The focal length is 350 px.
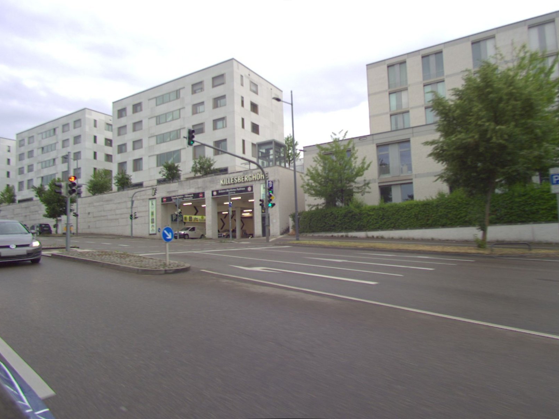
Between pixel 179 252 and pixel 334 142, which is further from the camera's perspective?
pixel 334 142

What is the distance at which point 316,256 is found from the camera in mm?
13437

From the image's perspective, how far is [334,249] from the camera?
17.5 metres

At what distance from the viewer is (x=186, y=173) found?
49604 millimetres

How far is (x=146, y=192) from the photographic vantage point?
46421 millimetres

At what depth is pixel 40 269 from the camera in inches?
407

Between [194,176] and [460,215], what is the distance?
3201 centimetres

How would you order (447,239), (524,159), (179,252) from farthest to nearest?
(447,239)
(179,252)
(524,159)

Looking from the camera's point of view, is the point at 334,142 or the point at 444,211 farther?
the point at 334,142

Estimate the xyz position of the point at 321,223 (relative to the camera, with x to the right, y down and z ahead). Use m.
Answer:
(3.35, 1.06, 27.52)

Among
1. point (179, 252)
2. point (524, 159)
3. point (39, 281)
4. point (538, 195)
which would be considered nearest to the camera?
point (39, 281)

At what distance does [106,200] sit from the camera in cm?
5086

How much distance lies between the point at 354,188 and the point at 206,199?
17898mm

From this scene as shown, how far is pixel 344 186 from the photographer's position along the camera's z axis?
87.3ft

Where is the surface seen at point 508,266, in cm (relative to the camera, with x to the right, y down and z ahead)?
(666, 163, 995)

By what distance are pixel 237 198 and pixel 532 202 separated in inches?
1178

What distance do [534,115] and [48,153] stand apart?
7959 cm

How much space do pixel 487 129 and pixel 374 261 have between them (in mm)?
6409

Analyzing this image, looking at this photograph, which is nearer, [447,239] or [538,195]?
[538,195]

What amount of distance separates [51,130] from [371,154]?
6649cm

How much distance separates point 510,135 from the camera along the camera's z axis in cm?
1226

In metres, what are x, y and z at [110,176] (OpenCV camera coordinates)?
(-29.40, -5.67, 61.65)

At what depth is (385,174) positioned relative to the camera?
1189 inches
